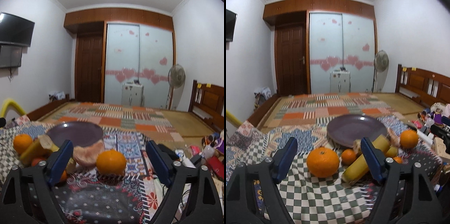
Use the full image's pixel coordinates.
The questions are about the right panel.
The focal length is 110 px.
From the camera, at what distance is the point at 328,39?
179.0 cm

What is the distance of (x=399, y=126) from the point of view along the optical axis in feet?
1.25

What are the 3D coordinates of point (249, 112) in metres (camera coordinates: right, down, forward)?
(-1.418, 0.008, 1.268)

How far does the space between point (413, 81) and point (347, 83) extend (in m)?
1.14

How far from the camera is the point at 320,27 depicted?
163.8cm

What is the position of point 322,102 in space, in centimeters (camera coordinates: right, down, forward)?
(-16.9, -10.5, 112.9)

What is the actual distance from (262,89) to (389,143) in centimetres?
201.5

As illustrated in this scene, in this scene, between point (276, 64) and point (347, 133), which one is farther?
point (276, 64)

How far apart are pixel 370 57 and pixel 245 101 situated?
8.466 ft

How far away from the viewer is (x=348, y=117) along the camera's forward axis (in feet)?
1.33

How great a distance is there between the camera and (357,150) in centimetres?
21.5

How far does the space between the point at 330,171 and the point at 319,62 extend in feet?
7.04

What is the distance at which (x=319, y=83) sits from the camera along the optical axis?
214.3cm

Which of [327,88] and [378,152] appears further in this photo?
[327,88]

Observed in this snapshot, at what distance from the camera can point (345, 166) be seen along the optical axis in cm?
22.2

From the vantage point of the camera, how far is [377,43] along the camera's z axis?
1.96 metres

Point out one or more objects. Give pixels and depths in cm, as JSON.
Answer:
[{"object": "large orange", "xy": [322, 162], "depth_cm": 17.6}, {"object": "small mandarin", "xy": [348, 156], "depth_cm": 21.4}, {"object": "patchwork cloth", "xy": [312, 195], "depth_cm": 14.3}, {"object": "purple plate", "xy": [355, 129], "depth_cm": 35.2}]

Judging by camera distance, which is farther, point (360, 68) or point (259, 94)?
point (360, 68)
